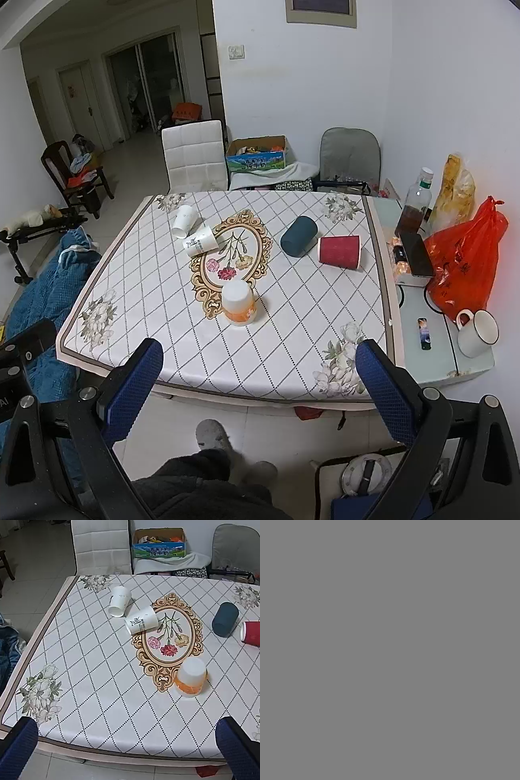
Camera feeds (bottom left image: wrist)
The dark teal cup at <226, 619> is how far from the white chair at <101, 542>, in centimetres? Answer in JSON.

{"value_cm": 110}

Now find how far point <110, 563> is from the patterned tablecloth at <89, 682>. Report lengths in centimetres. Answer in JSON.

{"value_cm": 113}

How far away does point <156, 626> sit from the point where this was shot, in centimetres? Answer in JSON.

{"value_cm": 65}

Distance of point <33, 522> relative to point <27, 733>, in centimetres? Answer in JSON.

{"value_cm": 536}

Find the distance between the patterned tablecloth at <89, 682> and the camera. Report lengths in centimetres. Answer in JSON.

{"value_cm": 57}

